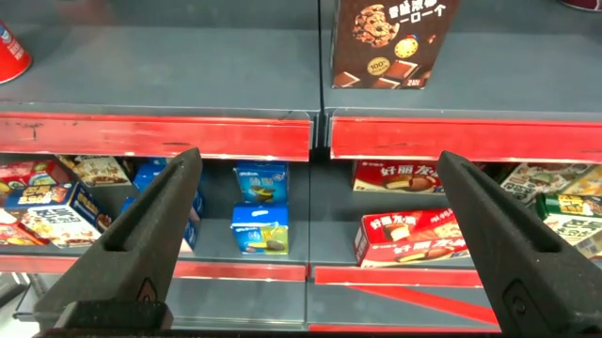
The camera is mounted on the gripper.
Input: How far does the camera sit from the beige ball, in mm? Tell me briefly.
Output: I can't see the beige ball here.
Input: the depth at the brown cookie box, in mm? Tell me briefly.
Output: Relative to the camera, the brown cookie box sits at a depth of 261mm.
